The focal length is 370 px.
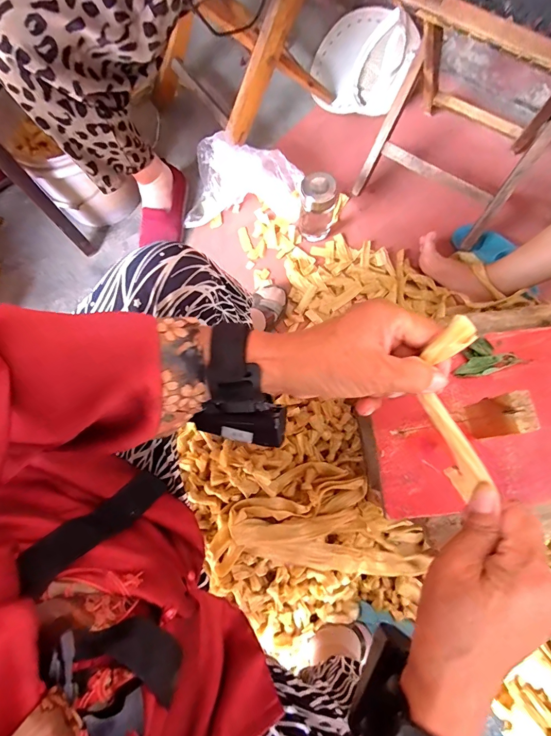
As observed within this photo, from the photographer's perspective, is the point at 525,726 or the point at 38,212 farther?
the point at 38,212

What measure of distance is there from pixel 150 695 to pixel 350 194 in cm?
97.2

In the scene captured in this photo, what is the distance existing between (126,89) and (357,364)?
2.040 feet

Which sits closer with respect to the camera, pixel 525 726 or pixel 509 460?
pixel 509 460

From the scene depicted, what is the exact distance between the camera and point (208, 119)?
0.89m

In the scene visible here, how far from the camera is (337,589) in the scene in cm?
64.1

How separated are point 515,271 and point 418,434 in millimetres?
561

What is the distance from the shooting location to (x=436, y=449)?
0.36 meters

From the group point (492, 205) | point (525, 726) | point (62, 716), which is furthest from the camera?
point (492, 205)

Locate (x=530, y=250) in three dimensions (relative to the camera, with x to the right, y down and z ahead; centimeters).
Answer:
(48.4, -22.2, 71.4)

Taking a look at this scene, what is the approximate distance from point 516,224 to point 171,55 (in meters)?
0.93

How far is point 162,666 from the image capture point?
0.799 feet

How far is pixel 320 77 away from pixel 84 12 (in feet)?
2.32

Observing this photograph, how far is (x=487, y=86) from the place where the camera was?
0.97 meters

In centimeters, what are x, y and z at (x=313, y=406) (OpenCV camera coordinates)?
(7.4, 7.5, 71.3)

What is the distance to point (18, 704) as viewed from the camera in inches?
6.62

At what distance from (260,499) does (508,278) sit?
643mm

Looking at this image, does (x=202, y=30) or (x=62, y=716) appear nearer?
(x=62, y=716)

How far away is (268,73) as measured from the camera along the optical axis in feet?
2.58

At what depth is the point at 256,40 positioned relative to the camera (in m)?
0.74

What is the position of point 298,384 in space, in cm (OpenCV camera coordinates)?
(1.5, 1.1, 24.6)

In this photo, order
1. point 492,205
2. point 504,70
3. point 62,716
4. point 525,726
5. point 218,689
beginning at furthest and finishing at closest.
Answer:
1. point 504,70
2. point 492,205
3. point 525,726
4. point 218,689
5. point 62,716

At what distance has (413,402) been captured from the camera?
1.186 feet
